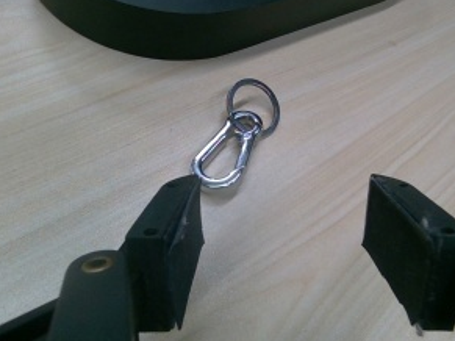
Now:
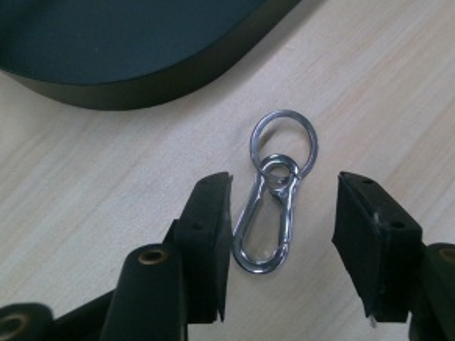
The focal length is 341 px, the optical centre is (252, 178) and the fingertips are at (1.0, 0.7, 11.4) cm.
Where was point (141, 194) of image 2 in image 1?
[122, 111]
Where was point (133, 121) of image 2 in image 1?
[133, 63]
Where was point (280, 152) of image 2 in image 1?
[249, 114]
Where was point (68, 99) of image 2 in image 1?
[82, 27]
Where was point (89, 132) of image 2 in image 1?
[94, 58]
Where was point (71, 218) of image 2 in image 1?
[49, 111]
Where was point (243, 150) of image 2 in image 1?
[218, 107]
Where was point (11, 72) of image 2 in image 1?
out of view
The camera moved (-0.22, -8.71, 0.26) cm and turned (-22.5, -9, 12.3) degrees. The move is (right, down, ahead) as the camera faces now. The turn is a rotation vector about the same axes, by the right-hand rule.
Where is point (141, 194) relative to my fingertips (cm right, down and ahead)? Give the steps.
Same point in image 1: (122, 111)
Lens distortion: small
With the camera's turn undone = (122, 111) rotated by (22.5, 9, -12.3) degrees = (138, -10)
Parallax in y = -10 - 194 = -204 px
Pixels from centre = -10 - 178 = -188 px
Depth = (focal length * move down - pixels from centre * move ahead) / parallax = (341 * (-8.71) - (-188) * 0.26) / (-204) = (-2970.11 - (-48.88)) / (-204) = -2921.23 / (-204) = 14.3 cm
Right of the camera = (x - centre x) * depth / focal length = (141 - 252) * 14.3 / 341 = -4.7 cm
Down from the camera = (y - centre y) * depth / focal length = (194 - 178) * 14.3 / 341 = 0.7 cm
Offset = (right, down, depth) - fingertips = (-4.7, 0.7, 14.3) - (1.0, 0.7, 11.4) = (-5.7, 0.0, 2.9) cm
Between the fingers? no
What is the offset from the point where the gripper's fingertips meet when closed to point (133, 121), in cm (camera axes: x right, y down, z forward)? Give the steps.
Same point in image 1: (133, 63)
Lens distortion: small
With the camera's turn undone = (133, 63) rotated by (22.5, 9, -12.3) degrees = (130, -75)
Parallax in y = -75 - 121 = -196 px
Pixels from centre = -75 - 178 = -253 px
Depth = (focal length * move down - pixels from centre * move ahead) / parallax = (341 * (-8.71) - (-253) * 0.26) / (-196) = (-2970.11 - (-65.78)) / (-196) = -2904.33 / (-196) = 14.8 cm
Right of the camera = (x - centre x) * depth / focal length = (133 - 252) * 14.8 / 341 = -5.2 cm
Down from the camera = (y - centre y) * depth / focal length = (121 - 178) * 14.8 / 341 = -2.5 cm
Offset = (right, down, depth) - fingertips = (-5.2, -2.5, 14.8) - (1.0, 0.7, 11.4) = (-6.2, -3.2, 3.4) cm
Between the fingers? no
